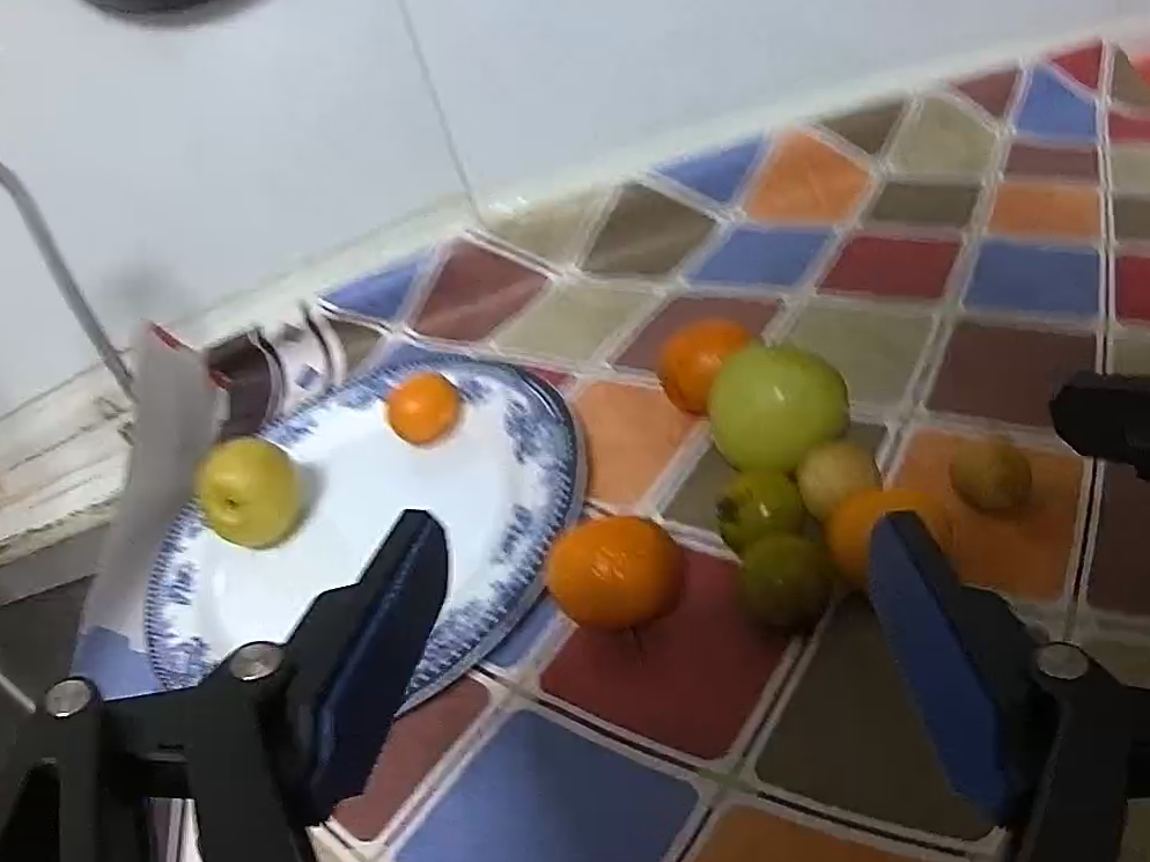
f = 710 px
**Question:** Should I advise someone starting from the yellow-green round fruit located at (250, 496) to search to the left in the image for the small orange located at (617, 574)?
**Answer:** no

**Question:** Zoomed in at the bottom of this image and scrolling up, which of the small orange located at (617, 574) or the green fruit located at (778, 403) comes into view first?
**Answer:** the small orange

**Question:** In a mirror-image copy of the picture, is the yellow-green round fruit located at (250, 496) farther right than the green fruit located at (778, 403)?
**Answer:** yes

